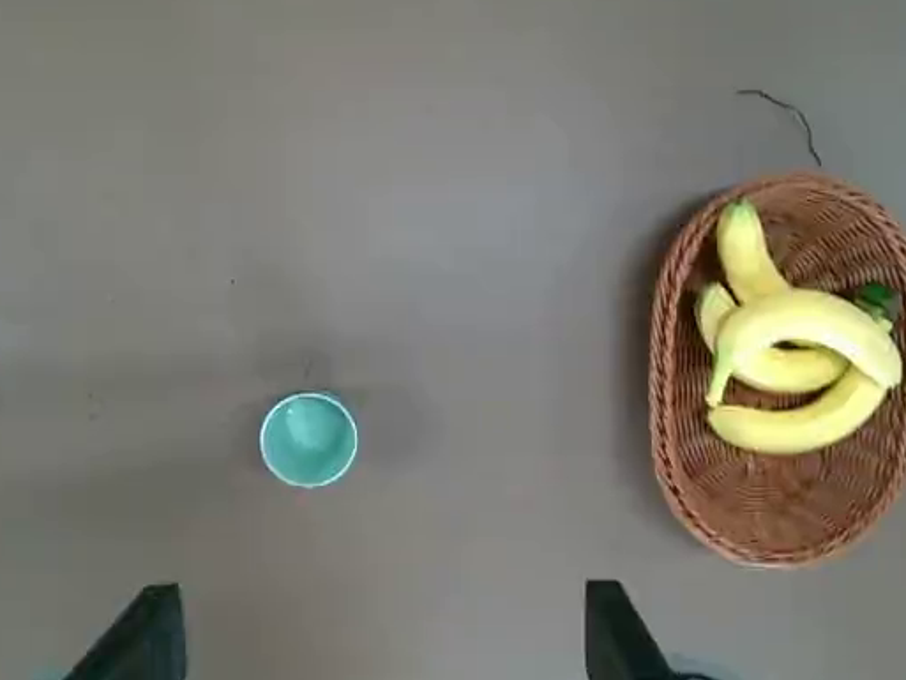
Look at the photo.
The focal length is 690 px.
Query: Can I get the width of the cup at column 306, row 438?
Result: 8.2 centimeters.
